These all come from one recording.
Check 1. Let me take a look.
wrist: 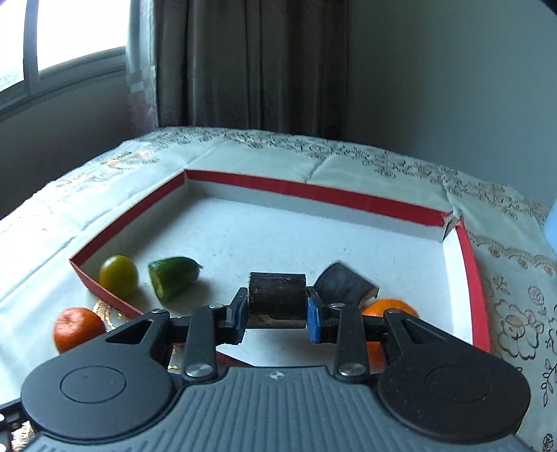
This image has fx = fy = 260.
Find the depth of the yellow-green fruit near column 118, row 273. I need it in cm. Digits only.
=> 16.8
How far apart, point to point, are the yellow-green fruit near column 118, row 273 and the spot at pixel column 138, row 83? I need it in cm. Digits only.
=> 71.7
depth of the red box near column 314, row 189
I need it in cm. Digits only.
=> 26.4
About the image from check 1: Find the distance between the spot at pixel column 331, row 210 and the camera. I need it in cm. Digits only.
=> 26.4
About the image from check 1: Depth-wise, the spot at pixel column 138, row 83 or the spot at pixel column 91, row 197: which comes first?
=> spot at pixel column 91, row 197
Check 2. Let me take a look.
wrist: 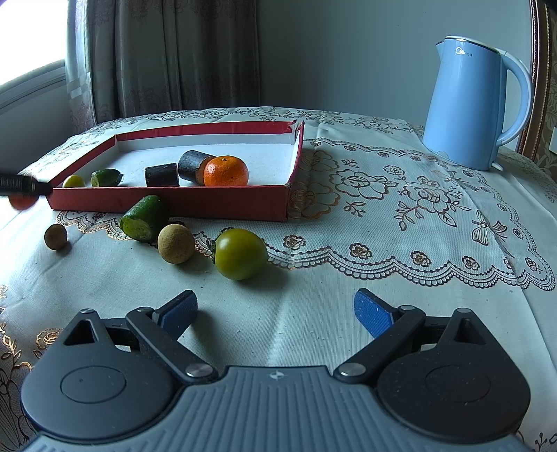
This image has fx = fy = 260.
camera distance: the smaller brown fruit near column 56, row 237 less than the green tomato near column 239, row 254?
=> No
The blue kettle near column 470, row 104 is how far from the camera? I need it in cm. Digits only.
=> 29.9
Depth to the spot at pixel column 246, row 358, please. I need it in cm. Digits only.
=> 12.7
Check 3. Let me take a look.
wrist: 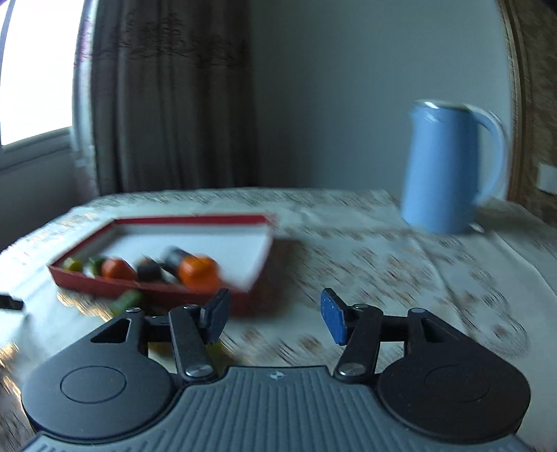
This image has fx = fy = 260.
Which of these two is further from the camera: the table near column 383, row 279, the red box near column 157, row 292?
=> table
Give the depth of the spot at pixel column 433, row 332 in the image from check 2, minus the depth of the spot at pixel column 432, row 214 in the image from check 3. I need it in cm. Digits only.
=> -31.2
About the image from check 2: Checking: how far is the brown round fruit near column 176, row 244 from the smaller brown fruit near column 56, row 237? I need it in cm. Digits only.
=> 14.1
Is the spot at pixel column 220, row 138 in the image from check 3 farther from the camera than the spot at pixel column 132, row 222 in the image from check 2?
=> Yes
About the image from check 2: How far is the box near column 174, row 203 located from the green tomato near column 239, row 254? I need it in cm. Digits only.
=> 9.5
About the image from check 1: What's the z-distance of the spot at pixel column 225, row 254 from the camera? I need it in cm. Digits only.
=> 22.8
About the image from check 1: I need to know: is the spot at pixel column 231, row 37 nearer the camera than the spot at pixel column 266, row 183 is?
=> No
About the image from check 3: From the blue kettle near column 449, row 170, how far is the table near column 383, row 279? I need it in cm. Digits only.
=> 23.4
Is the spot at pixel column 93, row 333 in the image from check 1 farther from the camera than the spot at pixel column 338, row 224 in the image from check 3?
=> No
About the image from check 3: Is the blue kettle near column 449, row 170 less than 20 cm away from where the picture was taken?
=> No
